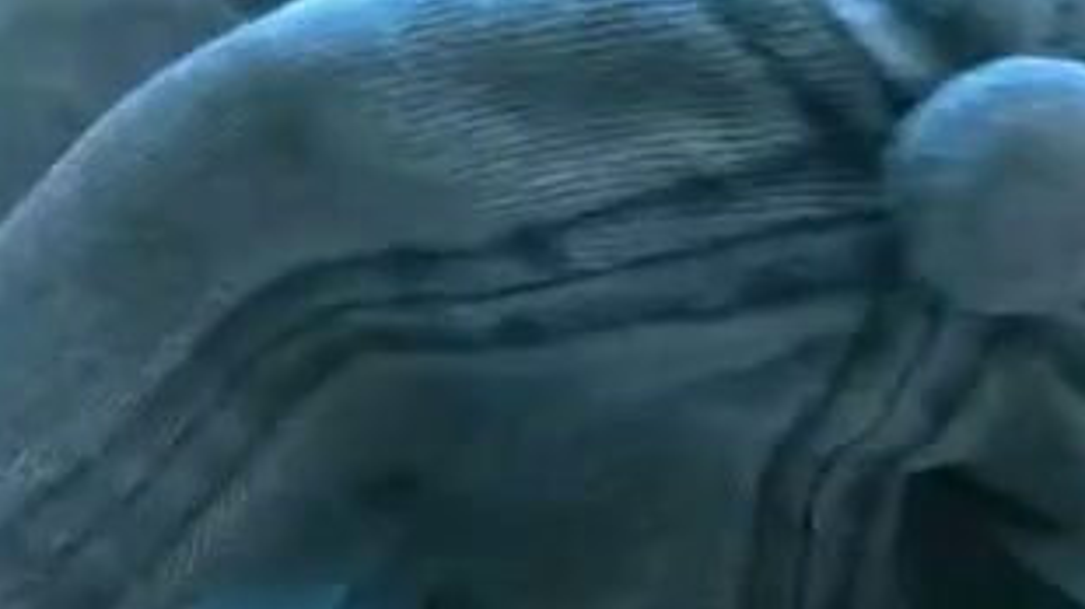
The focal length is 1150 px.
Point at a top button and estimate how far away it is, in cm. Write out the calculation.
Pixel: (1023, 176)
Edge pixels: (1006, 62), (1073, 305)
Span in the image = sqrt((1073 - 1006)**2 + (305 - 62)**2) = 252 px
Real span ~ 1.8 cm
Distance = focal length * real span / span in the image = 1150 * 1.8 / 252 = 8.2 cm
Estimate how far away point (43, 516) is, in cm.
9.6
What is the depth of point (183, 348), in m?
0.093
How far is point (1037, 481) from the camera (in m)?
0.090
